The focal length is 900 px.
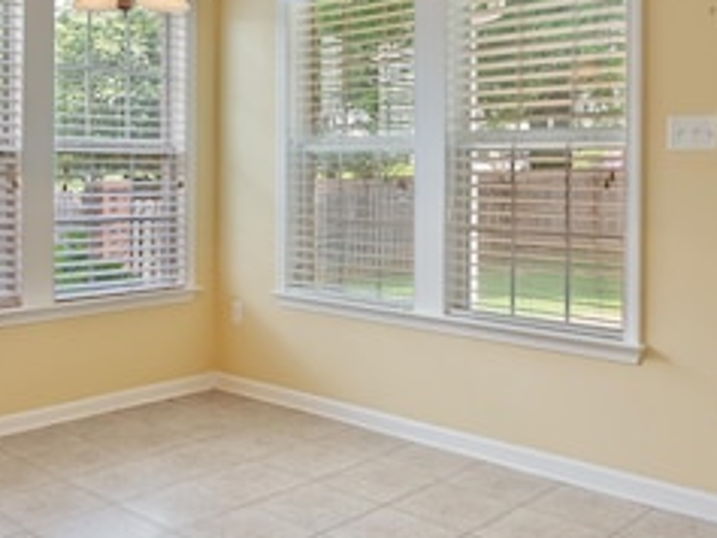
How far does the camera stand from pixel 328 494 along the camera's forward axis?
3603mm

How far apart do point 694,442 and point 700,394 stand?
7.0 inches

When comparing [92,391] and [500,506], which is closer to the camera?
[500,506]

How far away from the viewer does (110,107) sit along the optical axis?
14.7ft

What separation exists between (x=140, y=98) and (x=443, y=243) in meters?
1.79

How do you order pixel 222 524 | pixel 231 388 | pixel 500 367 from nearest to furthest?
pixel 222 524 < pixel 500 367 < pixel 231 388

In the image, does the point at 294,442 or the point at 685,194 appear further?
the point at 294,442

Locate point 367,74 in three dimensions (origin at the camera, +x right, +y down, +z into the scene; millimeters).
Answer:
(33, -956, 4326)

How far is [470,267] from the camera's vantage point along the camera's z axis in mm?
4043

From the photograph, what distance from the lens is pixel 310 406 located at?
15.5ft

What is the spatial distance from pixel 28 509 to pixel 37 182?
1575 millimetres

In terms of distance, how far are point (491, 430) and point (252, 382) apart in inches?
59.6

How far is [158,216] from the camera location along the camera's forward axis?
4.81 metres

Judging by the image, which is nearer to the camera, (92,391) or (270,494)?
(270,494)

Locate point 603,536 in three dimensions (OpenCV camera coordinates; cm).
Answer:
(82, 89, 332)

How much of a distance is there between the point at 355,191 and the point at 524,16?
3.98ft

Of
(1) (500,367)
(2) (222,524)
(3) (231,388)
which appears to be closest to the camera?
(2) (222,524)

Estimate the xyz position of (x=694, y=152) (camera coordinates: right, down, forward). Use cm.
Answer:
(120, -44, 337)

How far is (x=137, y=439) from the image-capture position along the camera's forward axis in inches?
164

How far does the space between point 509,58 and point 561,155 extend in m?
0.47

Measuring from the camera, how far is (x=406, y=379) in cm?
431

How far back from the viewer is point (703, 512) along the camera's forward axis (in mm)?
3489

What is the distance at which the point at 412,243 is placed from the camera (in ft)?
13.9
